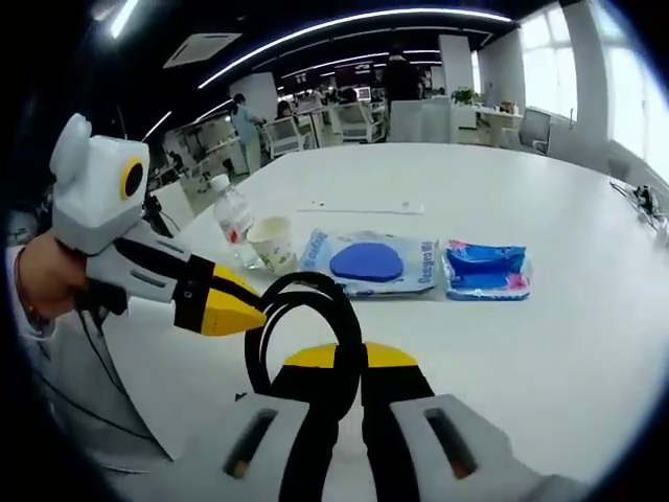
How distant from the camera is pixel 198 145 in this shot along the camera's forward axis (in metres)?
4.045

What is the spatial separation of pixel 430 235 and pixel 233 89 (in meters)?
5.965

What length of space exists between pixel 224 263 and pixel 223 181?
0.638ft

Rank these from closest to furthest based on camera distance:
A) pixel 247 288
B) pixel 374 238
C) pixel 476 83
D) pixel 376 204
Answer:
pixel 247 288, pixel 374 238, pixel 376 204, pixel 476 83

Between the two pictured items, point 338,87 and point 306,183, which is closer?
point 306,183

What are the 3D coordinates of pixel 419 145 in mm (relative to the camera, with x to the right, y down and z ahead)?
(308, -413, 830)

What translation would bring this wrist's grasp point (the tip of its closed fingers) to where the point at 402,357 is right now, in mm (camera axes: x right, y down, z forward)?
(13, -6, -42)

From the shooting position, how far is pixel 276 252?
1.048ft

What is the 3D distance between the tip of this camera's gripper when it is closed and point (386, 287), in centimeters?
16.1

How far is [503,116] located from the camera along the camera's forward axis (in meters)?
2.108

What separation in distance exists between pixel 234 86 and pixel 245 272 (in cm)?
586.2

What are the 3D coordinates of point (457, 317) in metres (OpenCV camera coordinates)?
(0.137, 0.091, 0.238)

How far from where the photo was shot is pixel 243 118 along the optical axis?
2827 millimetres

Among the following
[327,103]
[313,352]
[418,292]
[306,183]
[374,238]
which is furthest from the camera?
[327,103]

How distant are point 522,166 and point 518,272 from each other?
581 mm

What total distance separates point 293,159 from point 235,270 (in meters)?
0.742

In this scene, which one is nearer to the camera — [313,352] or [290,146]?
[313,352]

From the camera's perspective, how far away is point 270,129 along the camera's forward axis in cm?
267.3

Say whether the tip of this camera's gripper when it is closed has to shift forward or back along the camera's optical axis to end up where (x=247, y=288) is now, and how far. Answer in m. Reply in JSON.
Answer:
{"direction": "forward", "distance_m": 0.030}

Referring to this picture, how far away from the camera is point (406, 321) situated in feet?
0.825

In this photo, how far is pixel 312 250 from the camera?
1.181 ft

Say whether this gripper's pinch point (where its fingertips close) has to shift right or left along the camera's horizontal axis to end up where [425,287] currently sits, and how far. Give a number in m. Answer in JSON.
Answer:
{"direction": "right", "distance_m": 0.089}

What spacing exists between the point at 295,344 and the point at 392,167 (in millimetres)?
584

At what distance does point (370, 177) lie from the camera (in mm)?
620

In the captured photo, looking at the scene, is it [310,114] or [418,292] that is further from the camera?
[310,114]

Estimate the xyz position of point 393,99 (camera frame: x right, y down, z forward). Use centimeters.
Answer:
(53.6, -163.7, 208.6)

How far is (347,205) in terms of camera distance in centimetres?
50.5
